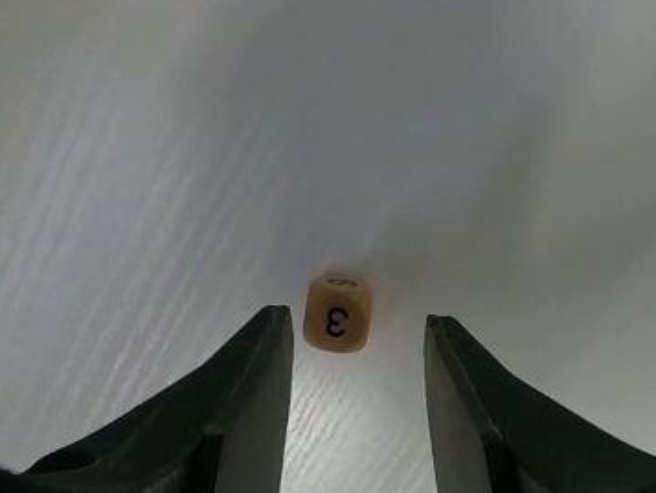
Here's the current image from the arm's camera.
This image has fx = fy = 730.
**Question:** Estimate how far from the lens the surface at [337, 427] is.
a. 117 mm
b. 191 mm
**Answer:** b

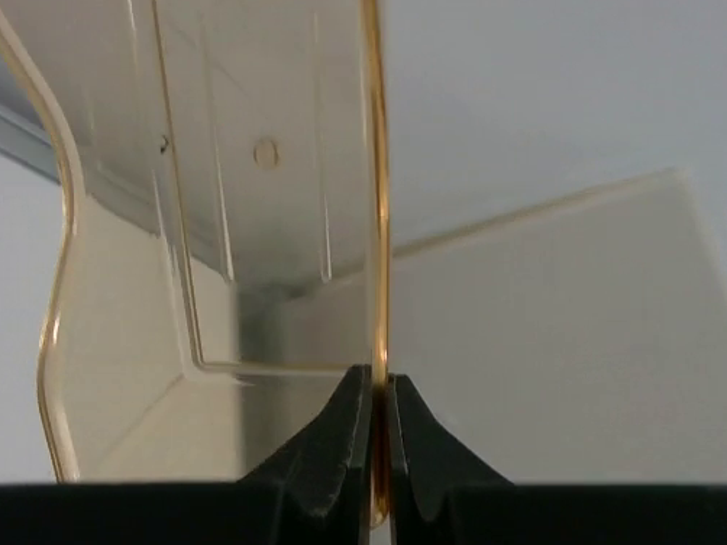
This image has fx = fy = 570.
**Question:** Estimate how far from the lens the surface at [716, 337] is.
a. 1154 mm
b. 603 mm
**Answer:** b

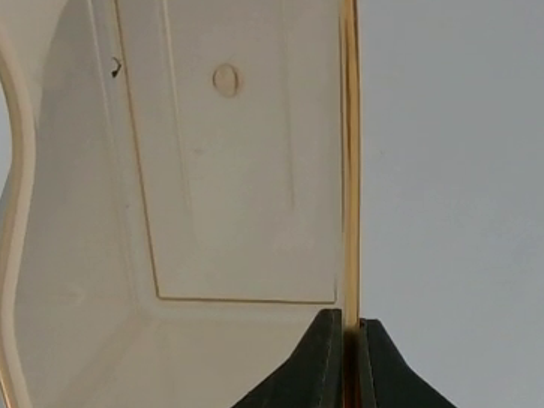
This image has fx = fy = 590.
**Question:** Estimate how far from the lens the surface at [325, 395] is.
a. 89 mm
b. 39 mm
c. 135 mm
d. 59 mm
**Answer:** a

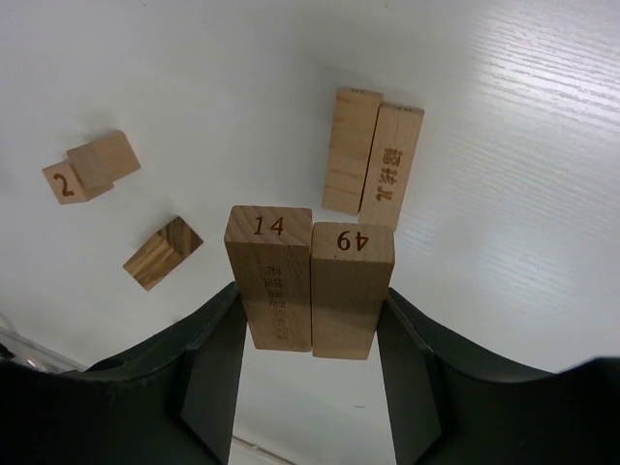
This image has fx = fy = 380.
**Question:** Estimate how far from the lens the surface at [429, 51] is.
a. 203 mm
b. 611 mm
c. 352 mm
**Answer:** a

